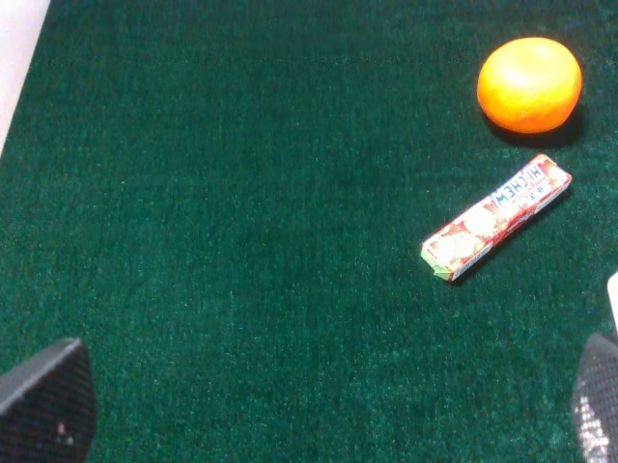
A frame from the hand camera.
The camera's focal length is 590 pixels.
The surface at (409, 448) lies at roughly 351 millimeters from the camera.
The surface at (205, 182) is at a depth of 460 millimeters.
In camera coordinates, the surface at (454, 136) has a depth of 481 millimeters.
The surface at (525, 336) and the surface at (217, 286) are 209 millimeters apart.
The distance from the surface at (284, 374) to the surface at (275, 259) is 85 millimeters.
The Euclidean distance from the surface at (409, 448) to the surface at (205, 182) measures 243 millimeters.
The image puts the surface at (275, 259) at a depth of 421 millimeters.
